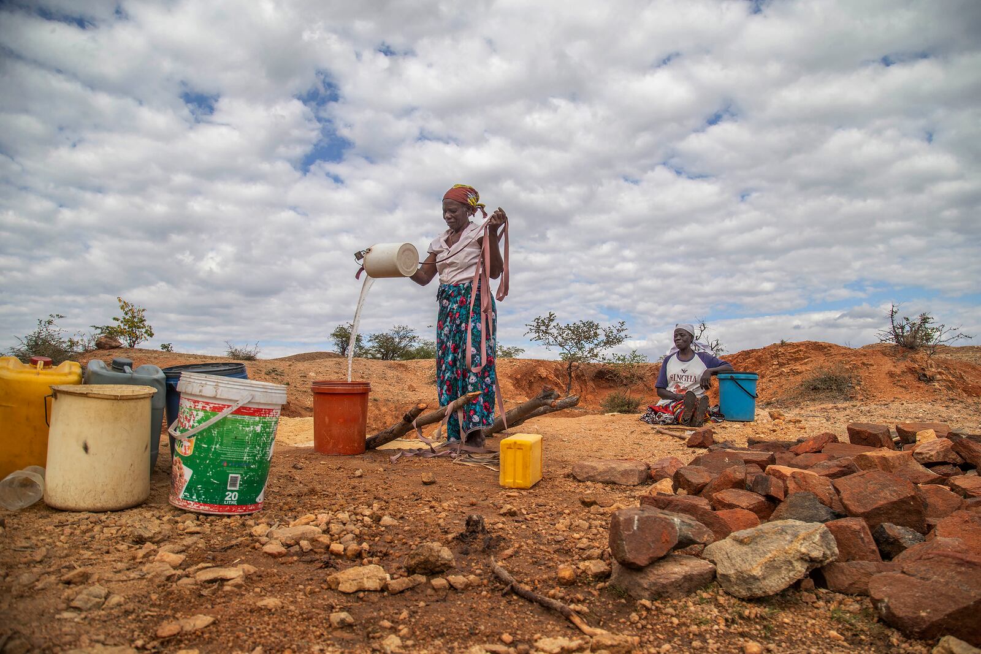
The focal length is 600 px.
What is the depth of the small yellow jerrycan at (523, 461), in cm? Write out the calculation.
Edge pixels: (520, 433), (520, 488)
Physical size ≈ 35.1 cm
Apparent size = 488 - 433 = 55 px
Depth = focal length × physical size / apparent size = 600 × 35.1 / 55 = 382.9 cm
